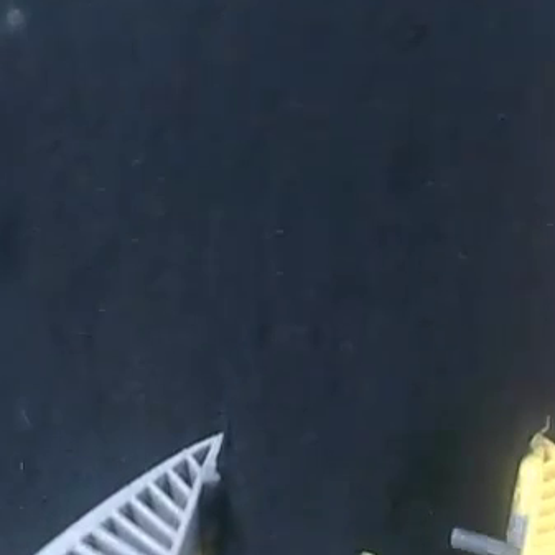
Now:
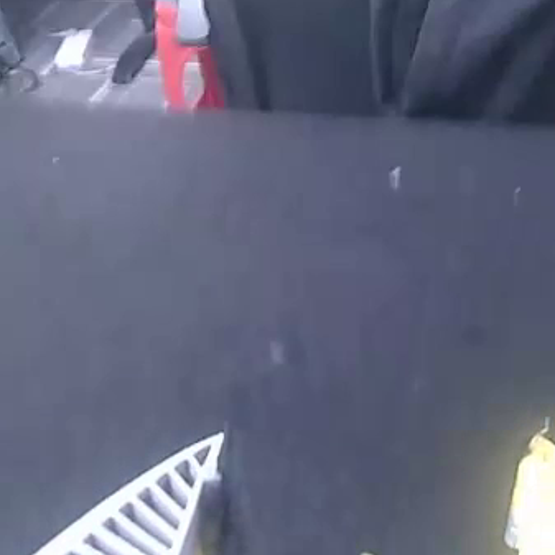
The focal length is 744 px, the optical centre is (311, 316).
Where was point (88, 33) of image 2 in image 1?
out of view
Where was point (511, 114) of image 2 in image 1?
out of view
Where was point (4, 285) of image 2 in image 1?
out of view
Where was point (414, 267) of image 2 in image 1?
out of view
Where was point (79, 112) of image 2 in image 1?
out of view
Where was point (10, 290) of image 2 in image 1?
out of view
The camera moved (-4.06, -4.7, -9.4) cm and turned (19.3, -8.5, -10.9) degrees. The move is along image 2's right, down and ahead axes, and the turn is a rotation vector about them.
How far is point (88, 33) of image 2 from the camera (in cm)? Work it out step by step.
Match in image 1: out of view, so can't triangulate
Depth by eye ≈ 250.4 cm
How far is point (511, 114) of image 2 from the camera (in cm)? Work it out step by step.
Match in image 1: out of view, so can't triangulate
Depth by eye ≈ 68.3 cm
